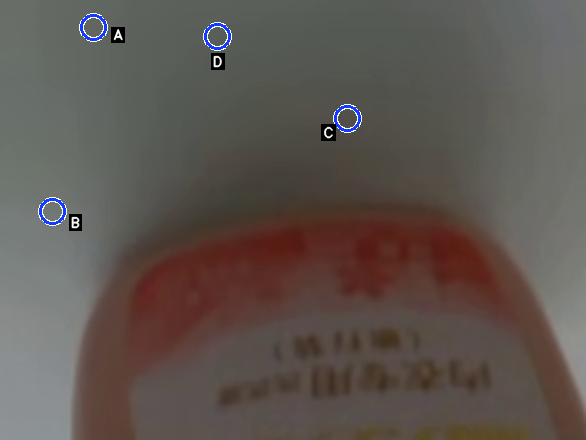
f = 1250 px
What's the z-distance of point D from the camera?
Roughly 12.9 cm.
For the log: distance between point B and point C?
3.4 cm or so.
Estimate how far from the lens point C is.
13.6 cm from the camera.
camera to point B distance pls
Somewhere near 13.9 cm.
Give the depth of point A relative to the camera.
The camera is 12.7 cm from point A.
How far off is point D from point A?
About 1.3 cm apart.
